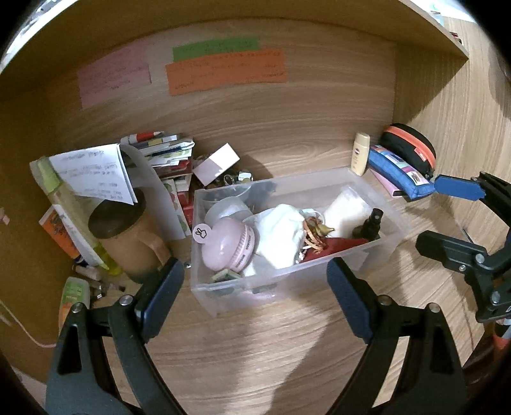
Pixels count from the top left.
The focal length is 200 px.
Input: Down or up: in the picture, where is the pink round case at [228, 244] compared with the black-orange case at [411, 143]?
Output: down
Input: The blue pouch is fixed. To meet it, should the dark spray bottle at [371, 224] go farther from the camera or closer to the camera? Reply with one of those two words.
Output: farther
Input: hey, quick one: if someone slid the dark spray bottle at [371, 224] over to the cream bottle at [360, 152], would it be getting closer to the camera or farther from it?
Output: farther
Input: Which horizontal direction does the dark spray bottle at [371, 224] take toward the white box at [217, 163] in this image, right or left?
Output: left
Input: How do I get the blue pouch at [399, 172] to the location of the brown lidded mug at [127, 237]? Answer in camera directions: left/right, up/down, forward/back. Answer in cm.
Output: left 43.6cm, down 10.4cm and back 13.1cm
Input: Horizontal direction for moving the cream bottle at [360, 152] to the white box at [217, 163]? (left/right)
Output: left
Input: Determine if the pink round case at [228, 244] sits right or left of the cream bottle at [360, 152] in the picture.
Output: left
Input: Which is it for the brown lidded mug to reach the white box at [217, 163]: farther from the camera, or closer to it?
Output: farther
